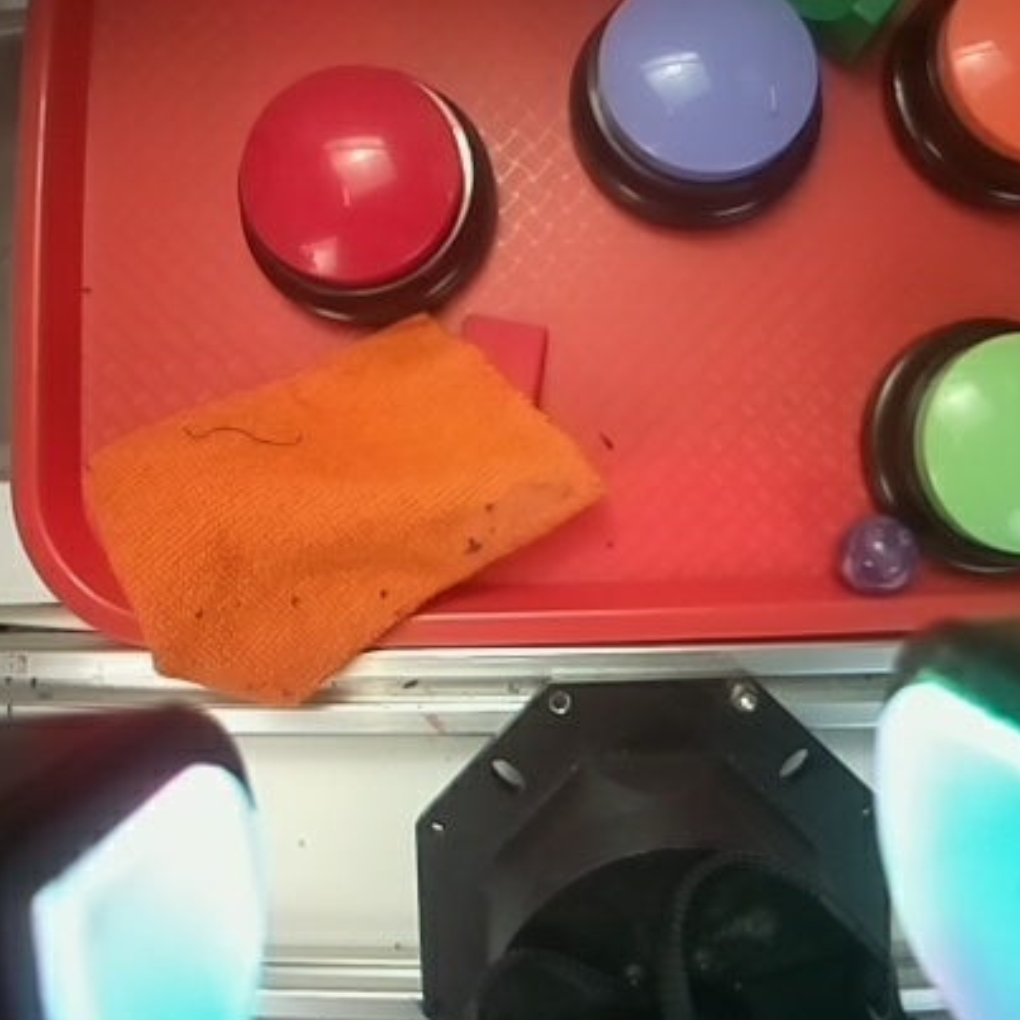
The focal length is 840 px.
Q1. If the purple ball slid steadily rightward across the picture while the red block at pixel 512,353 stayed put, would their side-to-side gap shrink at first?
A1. No

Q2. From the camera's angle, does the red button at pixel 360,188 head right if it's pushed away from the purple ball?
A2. No

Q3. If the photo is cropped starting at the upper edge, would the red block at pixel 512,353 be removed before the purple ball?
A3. Yes

